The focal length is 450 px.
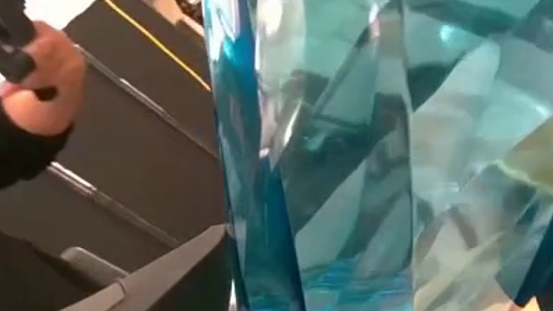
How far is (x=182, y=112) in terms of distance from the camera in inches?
93.44

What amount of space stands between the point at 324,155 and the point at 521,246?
1.65 inches

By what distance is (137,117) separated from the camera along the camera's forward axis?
7.348ft

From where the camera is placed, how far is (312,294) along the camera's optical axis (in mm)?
85

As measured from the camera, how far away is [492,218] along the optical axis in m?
0.076

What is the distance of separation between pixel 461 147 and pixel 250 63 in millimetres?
36

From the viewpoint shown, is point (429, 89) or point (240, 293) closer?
point (429, 89)

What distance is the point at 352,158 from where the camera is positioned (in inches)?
2.86

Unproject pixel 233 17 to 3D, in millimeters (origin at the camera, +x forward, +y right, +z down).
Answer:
(70, -6, -21)

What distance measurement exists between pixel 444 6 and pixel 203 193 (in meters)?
2.254

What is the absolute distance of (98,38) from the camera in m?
2.287

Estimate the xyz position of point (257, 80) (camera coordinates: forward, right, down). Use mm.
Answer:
(72, -3, -12)

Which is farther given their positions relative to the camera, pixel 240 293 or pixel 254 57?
pixel 240 293

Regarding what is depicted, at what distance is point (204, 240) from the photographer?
0.321 ft

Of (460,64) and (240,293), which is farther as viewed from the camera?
(240,293)

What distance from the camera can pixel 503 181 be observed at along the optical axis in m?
0.073

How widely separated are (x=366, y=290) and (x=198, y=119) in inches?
93.08

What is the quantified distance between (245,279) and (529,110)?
60mm

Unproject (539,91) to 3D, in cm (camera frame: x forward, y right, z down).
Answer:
(6.6, 4.1, -1.0)

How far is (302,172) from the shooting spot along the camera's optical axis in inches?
2.97
